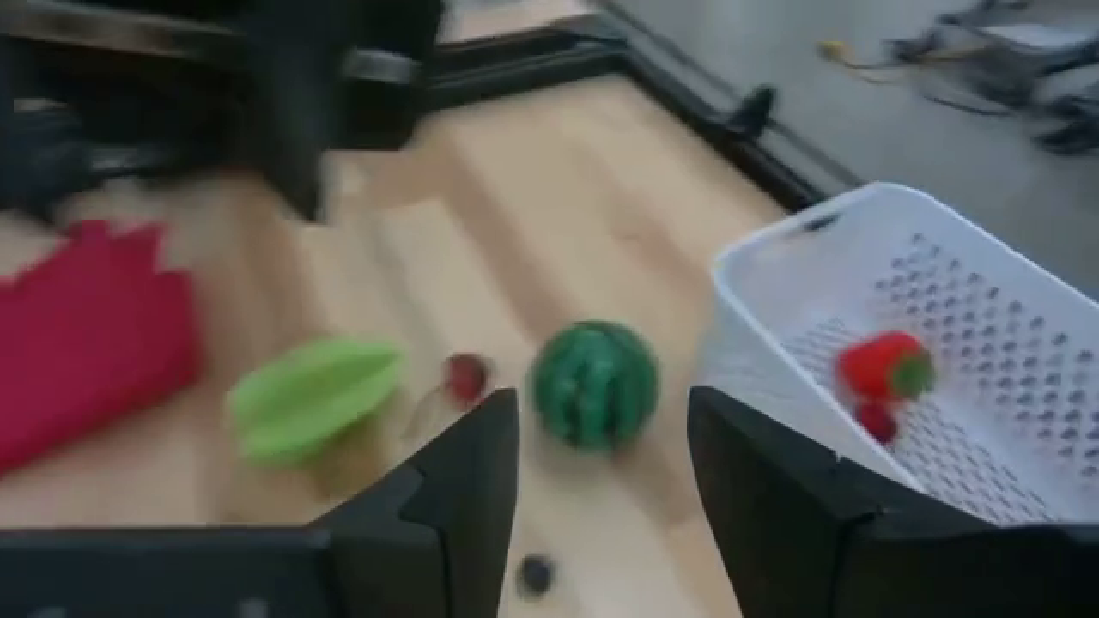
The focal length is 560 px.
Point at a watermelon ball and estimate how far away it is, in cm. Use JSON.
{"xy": [593, 383], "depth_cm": 24.0}
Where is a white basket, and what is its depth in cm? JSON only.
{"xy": [902, 266], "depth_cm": 31.4}
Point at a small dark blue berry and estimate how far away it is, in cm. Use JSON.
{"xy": [536, 569], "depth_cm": 23.2}
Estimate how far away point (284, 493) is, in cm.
25.5
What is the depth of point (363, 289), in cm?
33.8
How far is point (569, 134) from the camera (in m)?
0.460
